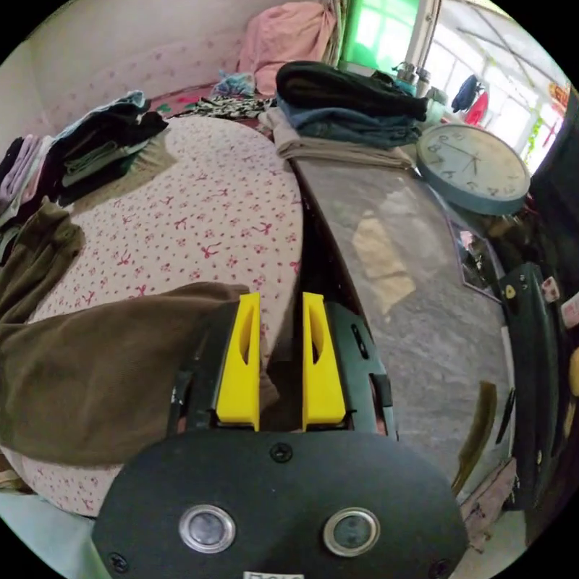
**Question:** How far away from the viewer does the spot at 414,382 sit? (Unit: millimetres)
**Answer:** 210 millimetres.

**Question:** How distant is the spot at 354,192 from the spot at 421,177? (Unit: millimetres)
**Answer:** 271 millimetres.

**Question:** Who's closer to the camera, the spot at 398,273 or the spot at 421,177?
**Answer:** The spot at 398,273.

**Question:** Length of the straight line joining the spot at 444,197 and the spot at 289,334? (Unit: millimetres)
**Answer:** 507 millimetres.

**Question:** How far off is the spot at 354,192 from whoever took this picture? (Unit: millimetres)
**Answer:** 350 millimetres.

